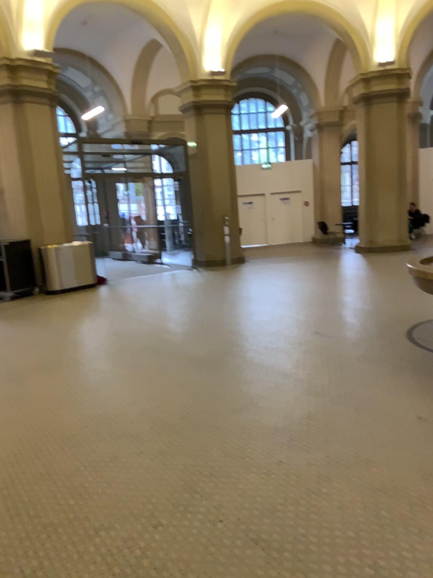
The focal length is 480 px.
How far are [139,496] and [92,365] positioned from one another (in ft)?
8.06

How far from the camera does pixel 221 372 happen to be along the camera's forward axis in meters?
4.45

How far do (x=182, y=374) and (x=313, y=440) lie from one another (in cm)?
169

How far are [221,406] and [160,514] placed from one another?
1338mm

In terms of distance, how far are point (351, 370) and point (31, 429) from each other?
8.75ft

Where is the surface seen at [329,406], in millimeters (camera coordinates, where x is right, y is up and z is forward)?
(828, -880, 3531)

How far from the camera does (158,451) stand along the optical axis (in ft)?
9.97

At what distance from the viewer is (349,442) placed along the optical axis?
299 centimetres

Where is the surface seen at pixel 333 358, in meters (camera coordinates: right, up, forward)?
(1.11, -0.68, 4.55)

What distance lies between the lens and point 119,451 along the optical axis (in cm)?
307

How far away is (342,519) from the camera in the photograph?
7.50 feet

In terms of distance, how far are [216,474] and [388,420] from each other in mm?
1282

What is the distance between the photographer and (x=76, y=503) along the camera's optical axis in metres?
2.56

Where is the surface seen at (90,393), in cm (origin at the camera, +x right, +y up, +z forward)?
(-110, -91, 413)

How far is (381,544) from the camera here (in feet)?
6.90

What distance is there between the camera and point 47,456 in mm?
3076

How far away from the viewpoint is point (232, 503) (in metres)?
2.46
